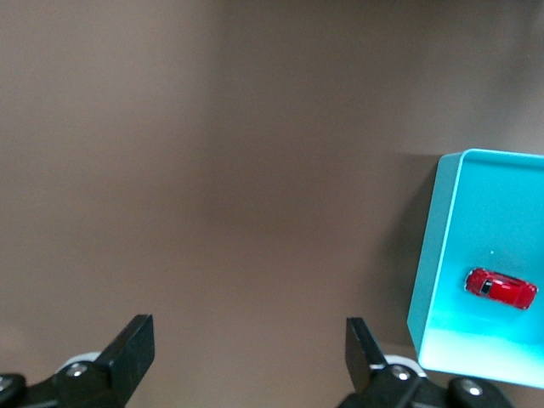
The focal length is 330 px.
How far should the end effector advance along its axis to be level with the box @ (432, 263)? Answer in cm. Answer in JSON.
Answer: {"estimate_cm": 30.1}
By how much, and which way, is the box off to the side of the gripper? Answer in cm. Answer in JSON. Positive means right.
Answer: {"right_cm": 24.2}
